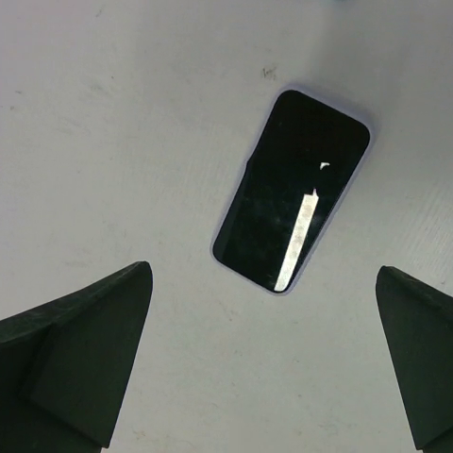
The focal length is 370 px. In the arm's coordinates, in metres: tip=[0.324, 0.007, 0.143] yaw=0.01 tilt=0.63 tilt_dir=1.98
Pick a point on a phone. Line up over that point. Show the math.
Phone: at (302, 164)
Going straight down, the gripper lands at: (316, 200)
Gap right in the image ≈ -0.011 m
Gap up in the image ≈ 0.025 m
Image right, in the arm's axes = (cos(yaw), sin(yaw)) = (cos(0.01), sin(0.01)) = (1.000, 0.010)
Image up, in the arm's axes = (-sin(yaw), cos(yaw)) = (-0.010, 1.000)
Move = gap right * image right + gap up * image up = -0.011 * (1.000, 0.010) + 0.025 * (-0.010, 1.000) = (-0.011, 0.025) m
Goal = tip + move = (0.324, 0.007) + (-0.011, 0.025) = (0.313, 0.032) m
Length of the move = sqrt((-0.011)^2 + 0.025^2) = 0.027 m
Already lined up (within 0.02 m)? 0.027 >= 0.02, so no
